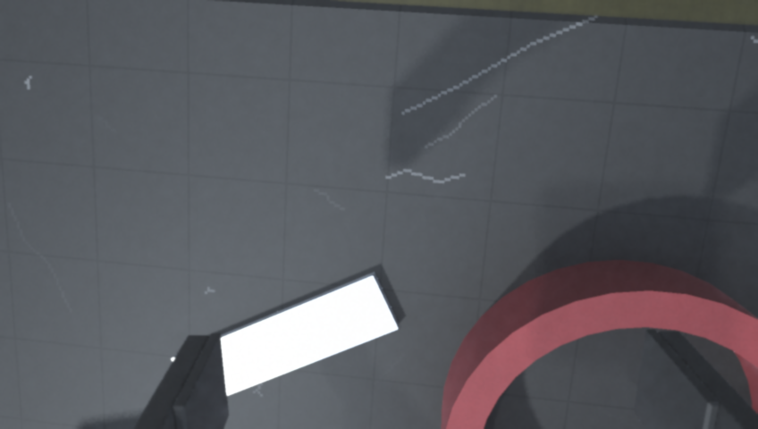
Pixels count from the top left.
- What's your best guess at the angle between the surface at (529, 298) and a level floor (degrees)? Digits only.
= 90
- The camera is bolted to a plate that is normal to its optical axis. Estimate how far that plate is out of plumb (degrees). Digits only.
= 76
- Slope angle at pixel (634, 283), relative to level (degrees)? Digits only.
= 90
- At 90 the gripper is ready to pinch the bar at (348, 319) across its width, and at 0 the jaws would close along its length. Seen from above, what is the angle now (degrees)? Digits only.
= 24
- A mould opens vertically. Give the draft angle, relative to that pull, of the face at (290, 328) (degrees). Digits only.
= 90
